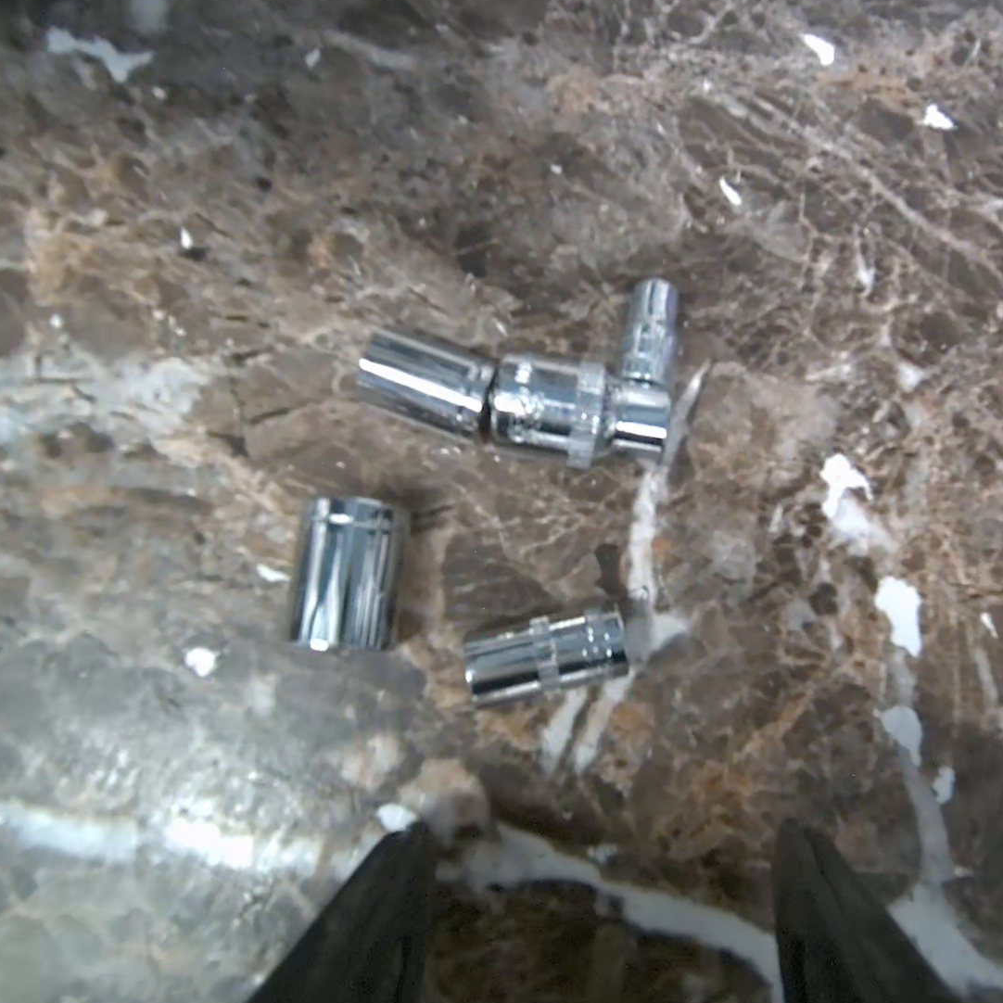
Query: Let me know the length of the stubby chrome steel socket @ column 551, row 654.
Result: 2.7 cm
